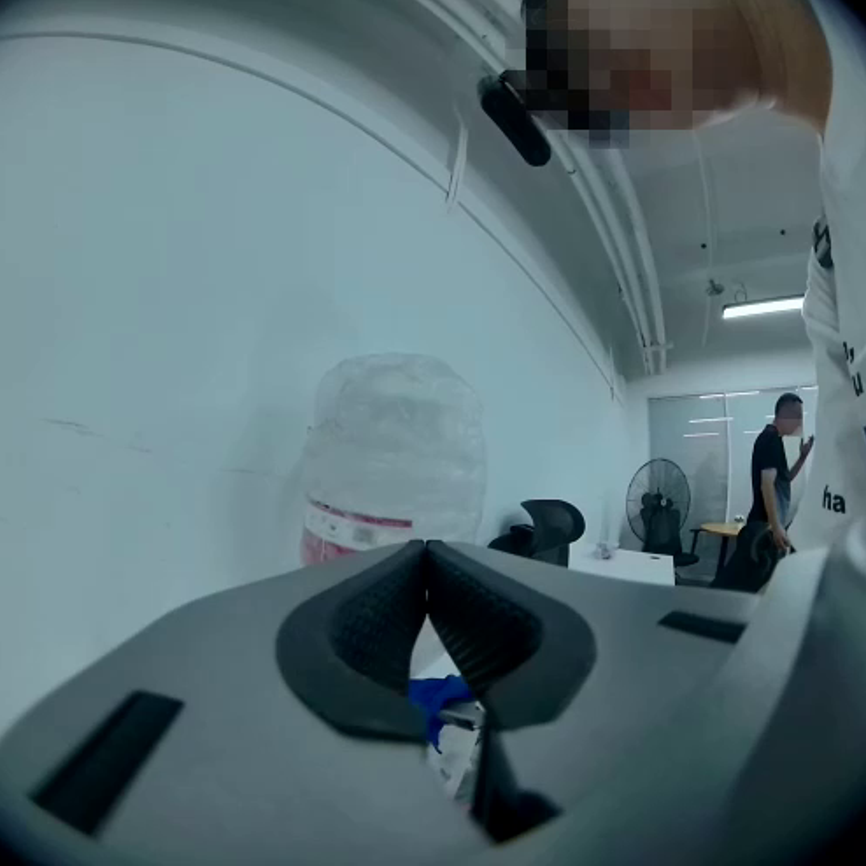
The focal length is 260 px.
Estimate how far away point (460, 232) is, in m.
0.790
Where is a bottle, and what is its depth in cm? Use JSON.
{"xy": [393, 461], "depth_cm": 27.7}
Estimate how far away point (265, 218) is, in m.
0.392
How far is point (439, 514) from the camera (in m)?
0.292
